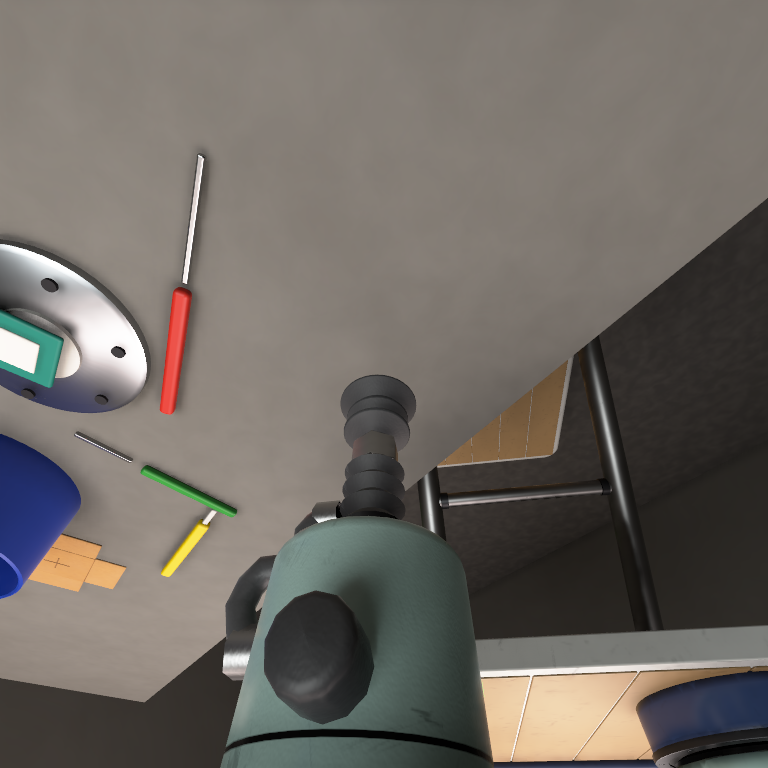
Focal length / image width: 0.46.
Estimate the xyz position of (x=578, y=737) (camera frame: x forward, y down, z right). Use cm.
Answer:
(46.2, 43.1, 23.7)

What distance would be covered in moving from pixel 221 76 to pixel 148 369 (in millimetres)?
275

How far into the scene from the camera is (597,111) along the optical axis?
26.5 cm

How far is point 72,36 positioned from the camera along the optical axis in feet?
0.798

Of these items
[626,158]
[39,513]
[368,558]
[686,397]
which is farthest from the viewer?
[686,397]

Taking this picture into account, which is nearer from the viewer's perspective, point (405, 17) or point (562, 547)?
point (405, 17)

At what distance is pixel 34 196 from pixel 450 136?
328 millimetres

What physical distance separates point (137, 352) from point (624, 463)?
3.023 feet

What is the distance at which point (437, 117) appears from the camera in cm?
26.8

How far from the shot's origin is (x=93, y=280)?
13.35 inches

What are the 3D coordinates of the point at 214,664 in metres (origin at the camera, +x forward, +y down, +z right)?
(2.438, 1.807, -1.092)

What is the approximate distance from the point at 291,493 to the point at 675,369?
54.88 inches

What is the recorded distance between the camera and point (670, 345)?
125.1cm

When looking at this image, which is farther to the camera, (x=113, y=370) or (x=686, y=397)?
(x=686, y=397)

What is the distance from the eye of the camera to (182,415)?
17.42 inches

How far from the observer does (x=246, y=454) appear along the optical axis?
0.483m

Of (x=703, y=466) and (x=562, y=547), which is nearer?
(x=703, y=466)

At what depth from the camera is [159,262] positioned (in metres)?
0.332

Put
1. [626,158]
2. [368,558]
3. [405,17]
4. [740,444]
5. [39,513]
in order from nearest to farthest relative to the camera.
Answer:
[368,558], [405,17], [626,158], [39,513], [740,444]

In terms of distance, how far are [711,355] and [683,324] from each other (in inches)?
7.47

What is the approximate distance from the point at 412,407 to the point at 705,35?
1.062 ft

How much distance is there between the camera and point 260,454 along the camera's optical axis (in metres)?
0.482

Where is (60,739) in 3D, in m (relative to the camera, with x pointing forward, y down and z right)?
(1.879, 1.765, -1.606)
